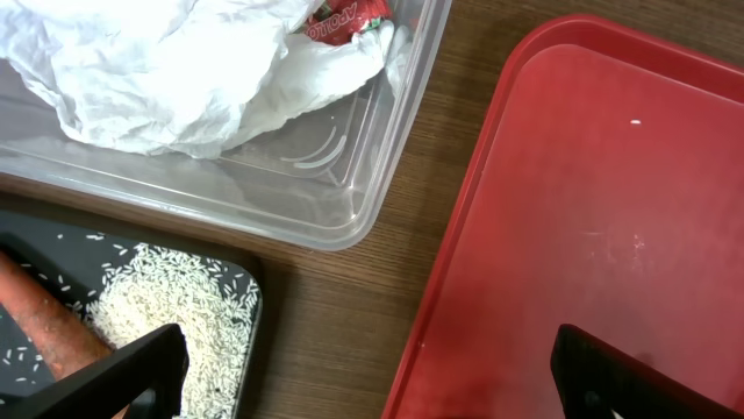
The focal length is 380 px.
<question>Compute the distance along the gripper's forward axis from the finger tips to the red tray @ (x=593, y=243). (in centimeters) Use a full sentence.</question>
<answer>For the fingertips to be even with the red tray @ (x=593, y=243), the arm must advance 16.3 cm.</answer>
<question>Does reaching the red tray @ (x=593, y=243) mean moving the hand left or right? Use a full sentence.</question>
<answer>Relative to the end effector, the red tray @ (x=593, y=243) falls on the right.</answer>
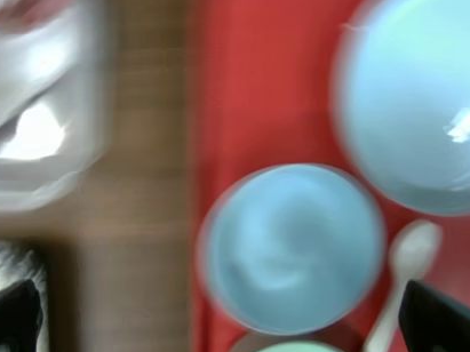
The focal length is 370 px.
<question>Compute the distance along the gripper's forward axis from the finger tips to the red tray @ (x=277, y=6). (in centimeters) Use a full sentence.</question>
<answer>For the fingertips to be even with the red tray @ (x=277, y=6), the arm must advance 21.9 cm.</answer>
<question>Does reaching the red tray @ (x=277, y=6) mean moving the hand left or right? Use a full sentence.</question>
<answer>Relative to the end effector, the red tray @ (x=277, y=6) falls on the right.</answer>
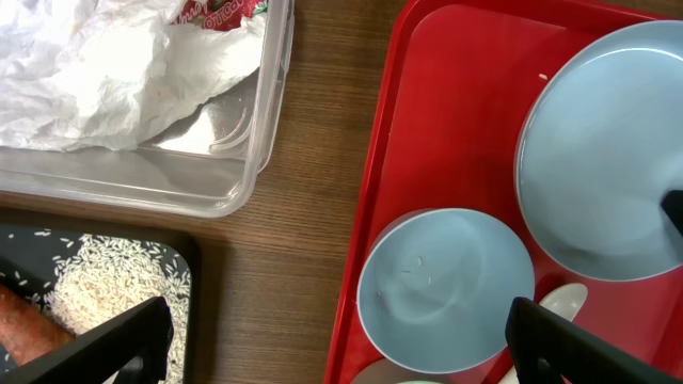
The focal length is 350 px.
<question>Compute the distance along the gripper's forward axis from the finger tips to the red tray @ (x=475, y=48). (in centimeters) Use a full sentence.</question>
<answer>For the fingertips to be even with the red tray @ (x=475, y=48), the arm must advance 19.1 cm.</answer>
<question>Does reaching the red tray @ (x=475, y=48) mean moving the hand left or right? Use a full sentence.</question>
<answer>Relative to the end effector, the red tray @ (x=475, y=48) falls on the right.</answer>
